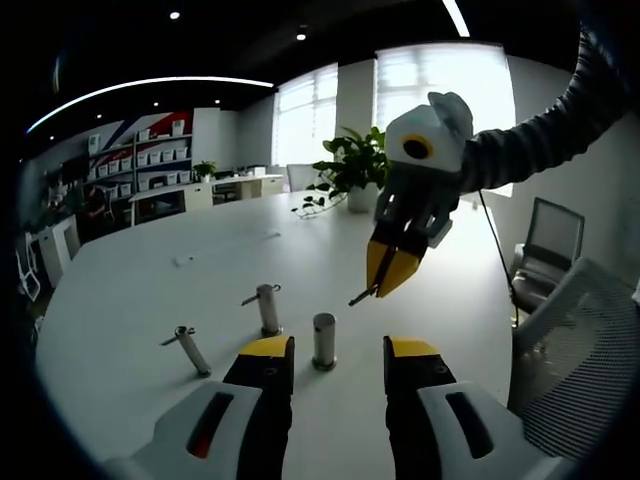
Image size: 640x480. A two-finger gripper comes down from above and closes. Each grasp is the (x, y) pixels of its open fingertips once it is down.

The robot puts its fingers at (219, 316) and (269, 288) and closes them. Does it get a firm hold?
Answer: No

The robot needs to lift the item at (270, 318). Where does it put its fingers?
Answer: [[234, 330], [291, 295]]

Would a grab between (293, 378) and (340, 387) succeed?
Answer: No

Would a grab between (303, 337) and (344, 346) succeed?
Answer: Yes

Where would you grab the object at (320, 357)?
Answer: [[290, 335], [359, 347]]

